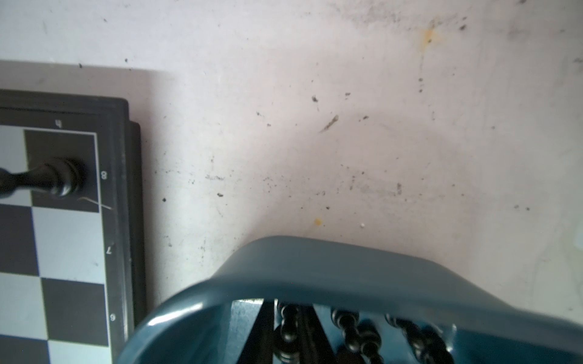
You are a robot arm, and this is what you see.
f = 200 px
- Can you tell if point (x=446, y=169) is more than 0.15 m away from the camera? Return JSON.
- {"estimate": false}
- Can you tell if point (x=163, y=65) is more than 0.07 m away from the camera? Return JSON.
- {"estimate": true}
- Can you tell if point (x=121, y=159) is more than 0.19 m away from the camera? Return JSON.
- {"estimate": false}
- Can you tell if point (x=196, y=291) is more than 0.02 m away from the camera? Return JSON.
- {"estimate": true}
- Can you tell if point (x=108, y=16) is more than 0.048 m away from the camera? Return JSON.
- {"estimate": true}
- Can you tell if point (x=497, y=246) is more than 0.06 m away from the camera? Return JSON.
- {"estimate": true}
- If I drew a straight line from point (x=452, y=73) to point (x=196, y=291), how long would it be? Give it in m. Return JSON.
- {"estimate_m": 0.141}
